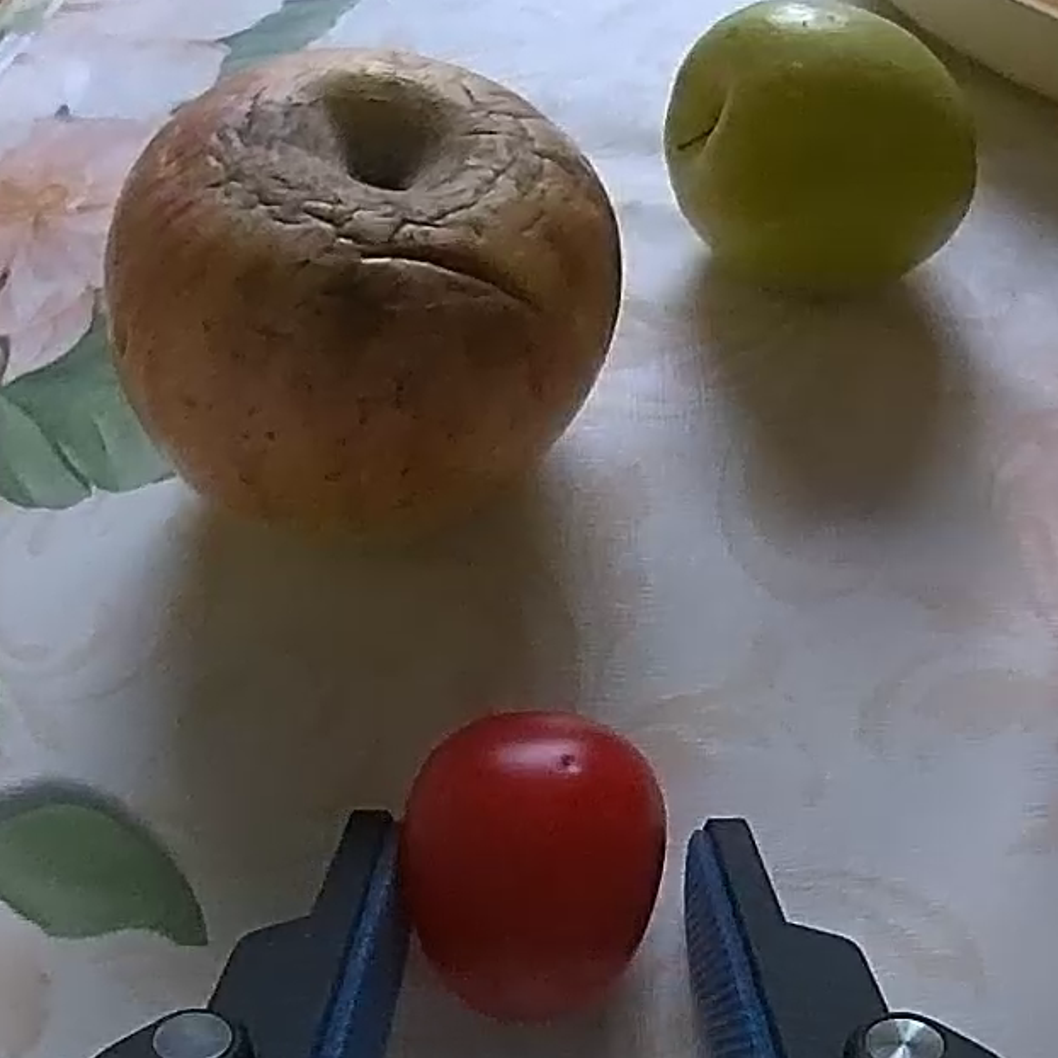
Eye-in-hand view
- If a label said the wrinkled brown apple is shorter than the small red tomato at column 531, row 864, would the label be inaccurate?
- Yes.
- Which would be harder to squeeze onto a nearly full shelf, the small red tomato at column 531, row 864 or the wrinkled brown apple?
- The wrinkled brown apple.
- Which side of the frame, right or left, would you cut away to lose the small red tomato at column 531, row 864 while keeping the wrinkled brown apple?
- Right.
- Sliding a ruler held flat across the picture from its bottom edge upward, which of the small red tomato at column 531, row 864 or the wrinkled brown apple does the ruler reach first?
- The small red tomato.
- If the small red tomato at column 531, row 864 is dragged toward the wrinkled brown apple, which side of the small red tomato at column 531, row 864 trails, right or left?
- Right.
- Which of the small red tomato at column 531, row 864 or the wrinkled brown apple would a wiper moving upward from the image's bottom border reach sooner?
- The small red tomato.
